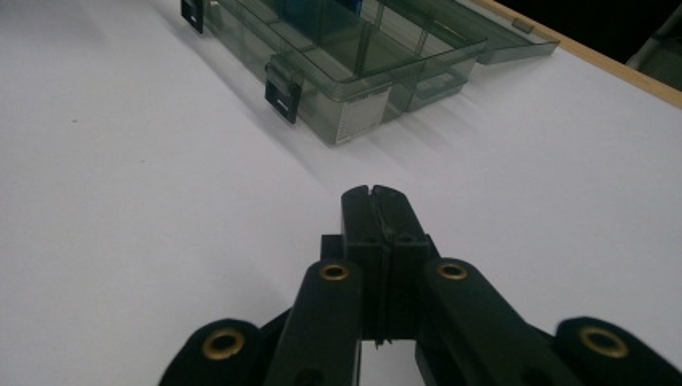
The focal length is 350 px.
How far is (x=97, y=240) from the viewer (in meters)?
0.143

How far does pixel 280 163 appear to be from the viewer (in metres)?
0.187

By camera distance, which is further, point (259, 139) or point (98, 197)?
point (259, 139)

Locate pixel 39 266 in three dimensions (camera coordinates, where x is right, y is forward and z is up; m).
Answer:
(-0.115, 0.133, -0.028)

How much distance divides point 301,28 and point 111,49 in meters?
0.133

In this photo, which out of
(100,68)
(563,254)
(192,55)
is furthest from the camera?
(192,55)

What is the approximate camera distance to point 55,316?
0.123m

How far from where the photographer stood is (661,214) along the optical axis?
207mm

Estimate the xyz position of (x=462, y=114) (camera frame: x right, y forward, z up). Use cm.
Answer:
(8.5, 24.3, 5.4)

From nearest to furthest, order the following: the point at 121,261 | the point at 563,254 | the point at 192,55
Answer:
1. the point at 121,261
2. the point at 563,254
3. the point at 192,55

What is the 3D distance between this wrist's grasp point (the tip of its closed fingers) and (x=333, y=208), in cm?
6.2

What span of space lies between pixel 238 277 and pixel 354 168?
86 mm

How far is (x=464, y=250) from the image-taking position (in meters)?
0.169

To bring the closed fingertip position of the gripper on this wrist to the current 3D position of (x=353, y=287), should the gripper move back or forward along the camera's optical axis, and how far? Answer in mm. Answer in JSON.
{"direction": "back", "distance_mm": 46}

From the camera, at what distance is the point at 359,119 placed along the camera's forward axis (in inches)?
7.72

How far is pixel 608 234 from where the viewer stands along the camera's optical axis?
0.624ft

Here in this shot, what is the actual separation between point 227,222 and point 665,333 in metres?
0.202

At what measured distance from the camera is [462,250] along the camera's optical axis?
0.168 m

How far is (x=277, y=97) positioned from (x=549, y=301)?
0.174 metres

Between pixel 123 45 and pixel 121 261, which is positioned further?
pixel 123 45

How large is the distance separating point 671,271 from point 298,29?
284mm

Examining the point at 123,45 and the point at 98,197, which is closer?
the point at 98,197

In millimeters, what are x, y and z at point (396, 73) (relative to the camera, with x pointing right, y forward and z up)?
(30, 186, 64)

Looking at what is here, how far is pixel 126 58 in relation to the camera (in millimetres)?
226

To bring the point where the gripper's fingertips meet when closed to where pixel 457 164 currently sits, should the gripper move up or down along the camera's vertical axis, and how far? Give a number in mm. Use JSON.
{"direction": "up", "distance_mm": 23}

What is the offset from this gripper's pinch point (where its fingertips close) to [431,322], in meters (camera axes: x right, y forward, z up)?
(0.009, -0.045, -0.019)

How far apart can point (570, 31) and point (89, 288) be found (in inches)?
86.77
